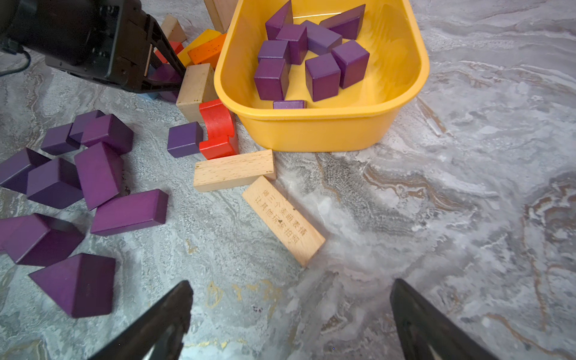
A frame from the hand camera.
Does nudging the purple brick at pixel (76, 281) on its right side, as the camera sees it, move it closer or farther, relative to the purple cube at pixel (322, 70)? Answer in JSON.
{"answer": "farther"}
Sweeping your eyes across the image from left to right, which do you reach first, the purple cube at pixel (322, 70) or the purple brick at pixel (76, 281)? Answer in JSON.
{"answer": "the purple brick"}
